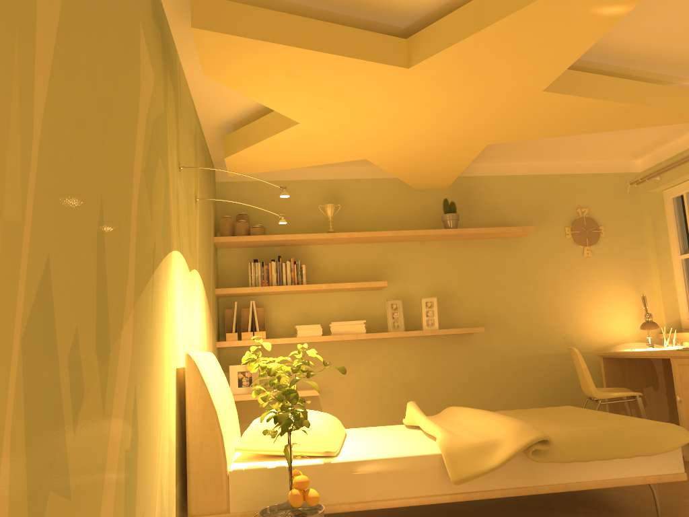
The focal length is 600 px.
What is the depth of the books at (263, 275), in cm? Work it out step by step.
Opposite edges: (263, 261), (264, 286)
True span ≈ 19.4 cm
Apparent span = √((264 − 263)² + (286 − 261)²) = 25 px
Depth = focal length × true span / apparent span = 600 × 19.4 / 25 = 465.6 cm
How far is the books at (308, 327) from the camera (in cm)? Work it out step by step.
Opposite edges: (295, 327), (321, 326)
True span ≈ 20.5 cm
Apparent span = √((321 − 295)² + (327 − 326)²) = 26 px
Depth = focal length × true span / apparent span = 600 × 20.5 / 26 = 473.1 cm
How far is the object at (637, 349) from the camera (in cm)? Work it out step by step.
Opposite edges: (620, 350), (660, 349)
True span ≈ 32.6 cm
Apparent span = √((660 − 620)² + (350 − 349)²) = 40 px
Depth = focal length × true span / apparent span = 600 × 32.6 / 40 = 489.0 cm
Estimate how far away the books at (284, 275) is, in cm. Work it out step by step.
Opposite edges: (283, 262), (284, 285)
True span ≈ 18.4 cm
Apparent span = √((284 − 283)² + (285 − 262)²) = 23 px
Depth = focal length × true span / apparent span = 600 × 18.4 / 23 = 480.0 cm
